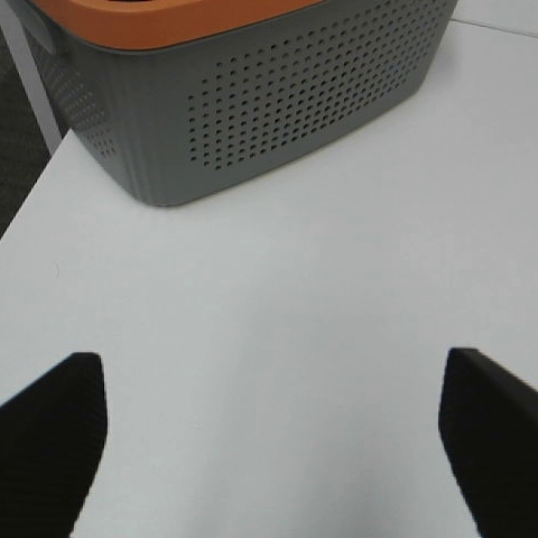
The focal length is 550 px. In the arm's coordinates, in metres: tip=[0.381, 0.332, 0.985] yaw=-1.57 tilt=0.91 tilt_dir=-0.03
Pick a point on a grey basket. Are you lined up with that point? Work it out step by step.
Grey basket: at (191, 118)
Going straight down, the gripper lands at: (246, 514)
Gap right in the image ≈ -0.047 m
Gap up in the image ≈ 0.237 m
Image right, in the arm's axes = (cos(yaw), sin(yaw)) = (cos(-1.57), sin(-1.57)) = (0.001, -1.000)
Image up, in the arm's axes = (-sin(yaw), cos(yaw)) = (1.000, 0.001)
Move = gap right × image right + gap up × image up = -0.047 × (0.001, -1.000) + 0.237 × (1.000, 0.001) = (0.237, 0.047) m
Target = tip + move = (0.381, 0.332) + (0.237, 0.047) = (0.618, 0.379) m
Length of the move = √(0.237² + 0.047²) = 0.242 m
Lined up (within 0.02 m)? 0.242 ≥ 0.02, so no
